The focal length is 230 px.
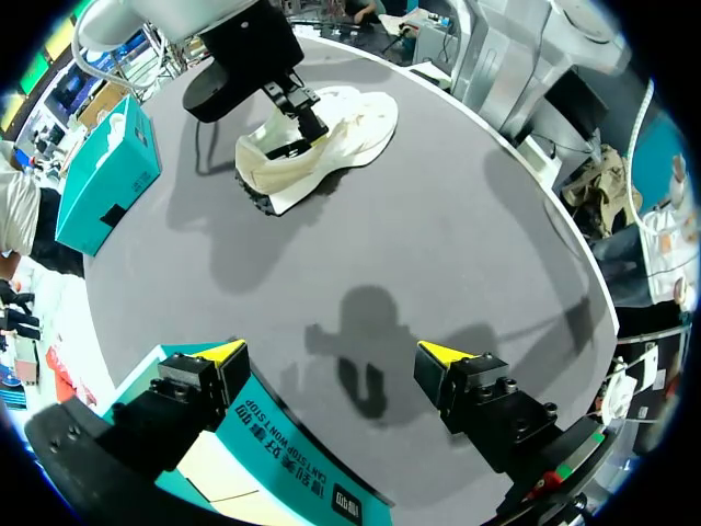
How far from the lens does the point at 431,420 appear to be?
0.244 m

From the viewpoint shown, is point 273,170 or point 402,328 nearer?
point 273,170

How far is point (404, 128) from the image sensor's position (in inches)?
14.47

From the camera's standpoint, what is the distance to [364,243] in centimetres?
31.1

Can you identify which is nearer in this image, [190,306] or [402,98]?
[190,306]

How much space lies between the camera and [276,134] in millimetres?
284

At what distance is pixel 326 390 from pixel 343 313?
103mm

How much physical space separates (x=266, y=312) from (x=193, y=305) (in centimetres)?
12.6

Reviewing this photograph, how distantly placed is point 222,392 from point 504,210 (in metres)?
0.431

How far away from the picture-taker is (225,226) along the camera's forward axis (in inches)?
12.80

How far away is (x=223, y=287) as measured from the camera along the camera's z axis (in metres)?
0.300

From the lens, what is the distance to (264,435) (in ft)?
0.585

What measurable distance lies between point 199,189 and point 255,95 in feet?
0.900

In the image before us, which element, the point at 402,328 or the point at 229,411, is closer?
the point at 229,411

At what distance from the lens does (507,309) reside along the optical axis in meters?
0.278

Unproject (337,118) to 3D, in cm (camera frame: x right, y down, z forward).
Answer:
(-0.7, -19.0, 26.6)

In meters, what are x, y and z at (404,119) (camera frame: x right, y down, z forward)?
(0.119, -0.274, 0.375)
